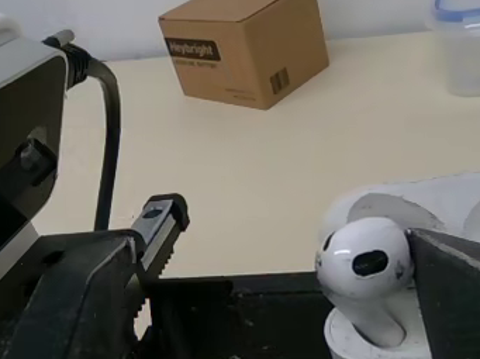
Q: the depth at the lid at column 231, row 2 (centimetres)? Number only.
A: 54.4
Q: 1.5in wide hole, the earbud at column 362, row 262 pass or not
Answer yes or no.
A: Yes
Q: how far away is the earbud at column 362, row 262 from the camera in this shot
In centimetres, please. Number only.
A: 9.2
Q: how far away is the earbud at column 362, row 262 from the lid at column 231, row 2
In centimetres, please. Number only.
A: 49.7
